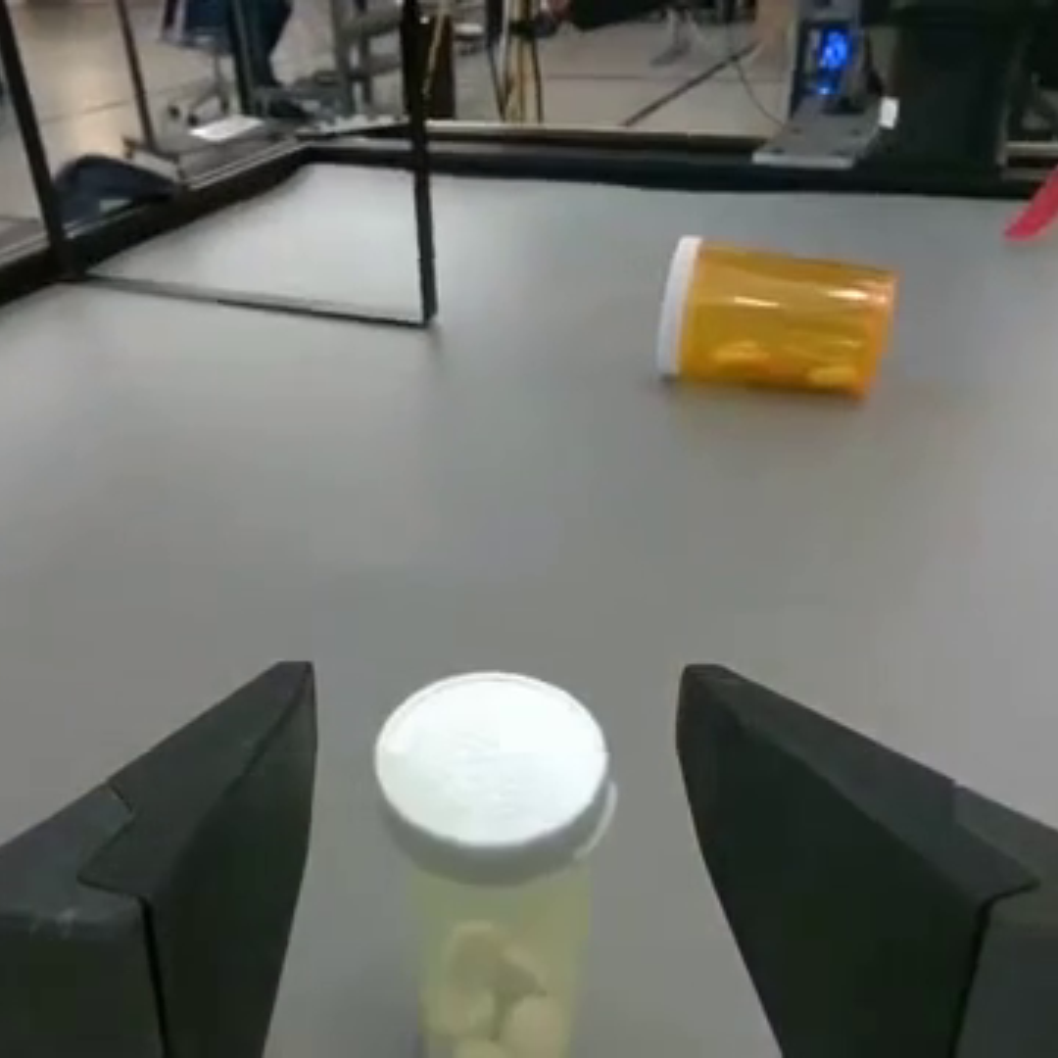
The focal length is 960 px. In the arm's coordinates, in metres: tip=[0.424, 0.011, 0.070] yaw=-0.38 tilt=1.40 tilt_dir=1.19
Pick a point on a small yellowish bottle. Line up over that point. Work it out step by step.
Small yellowish bottle: pixel (486, 856)
Spot straight below the gripper: (501, 717)
Gap right in the image ~ -0.003 m
Gap up in the image ~ -0.017 m
Image right, in the arm's axes = (cos(yaw), sin(yaw)) = (cos(-0.38), sin(-0.38)) = (0.929, -0.371)
Image up, in the arm's axes = (-sin(yaw), cos(yaw)) = (0.371, 0.929)
Move = gap right * image right + gap up * image up = -0.003 * (0.929, -0.371) + (-0.017) * (0.371, 0.929) = (-0.009, -0.015) m
Target = tip + move = (0.424, 0.011) + (-0.009, -0.015) = (0.415, -0.004) m
Distance to move = sqrt((-0.009)**2 + (-0.015)**2) = 0.017 m
Already lined up (within 0.02 m)? 0.017 < 0.02, so yes
